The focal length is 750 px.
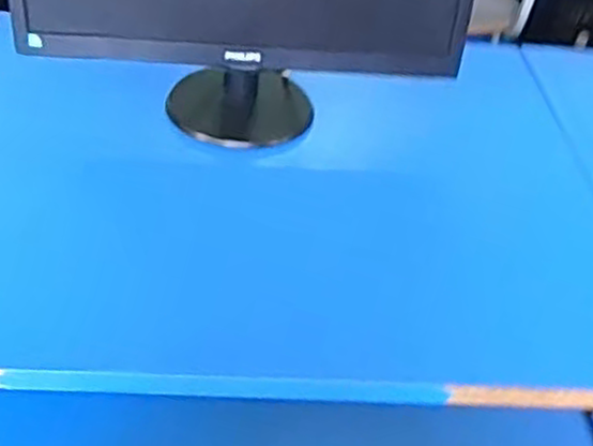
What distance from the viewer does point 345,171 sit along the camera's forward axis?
84.4 centimetres

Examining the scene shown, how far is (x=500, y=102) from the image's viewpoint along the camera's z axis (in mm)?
904

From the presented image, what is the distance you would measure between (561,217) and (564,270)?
0.216ft

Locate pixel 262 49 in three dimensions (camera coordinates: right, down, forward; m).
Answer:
(-0.035, -0.177, 0.801)

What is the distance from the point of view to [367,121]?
0.873 metres

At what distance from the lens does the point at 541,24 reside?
6.604ft

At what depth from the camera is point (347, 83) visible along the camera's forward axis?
0.911 meters

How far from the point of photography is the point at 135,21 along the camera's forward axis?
806mm

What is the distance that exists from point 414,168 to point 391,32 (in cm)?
14.7

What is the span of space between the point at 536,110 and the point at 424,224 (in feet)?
0.705

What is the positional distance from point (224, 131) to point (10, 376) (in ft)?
1.266

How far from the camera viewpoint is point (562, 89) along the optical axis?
96.1cm

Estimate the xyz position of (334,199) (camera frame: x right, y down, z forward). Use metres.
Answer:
(0.042, -0.023, 0.824)

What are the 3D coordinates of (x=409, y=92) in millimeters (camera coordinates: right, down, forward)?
(134, -151, 906)

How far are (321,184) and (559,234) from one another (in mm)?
255

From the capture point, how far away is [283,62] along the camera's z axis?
0.809 metres

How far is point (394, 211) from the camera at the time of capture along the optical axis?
2.677 feet
